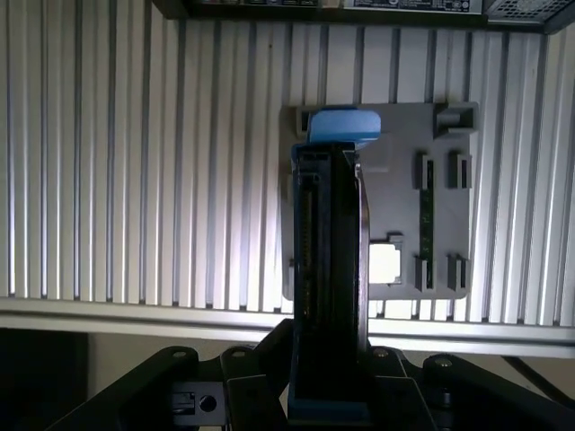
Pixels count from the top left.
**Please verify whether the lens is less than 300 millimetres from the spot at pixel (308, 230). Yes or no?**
yes

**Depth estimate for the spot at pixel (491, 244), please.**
Depth: 419 millimetres.

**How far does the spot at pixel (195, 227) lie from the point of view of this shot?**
Around 426 millimetres.

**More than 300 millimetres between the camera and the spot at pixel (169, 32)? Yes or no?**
yes

